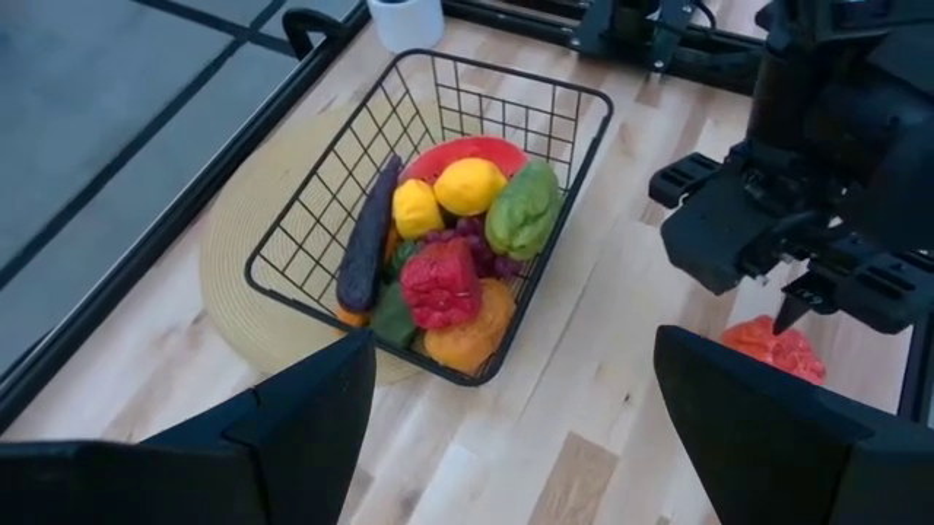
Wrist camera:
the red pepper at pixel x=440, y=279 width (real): 0.06m
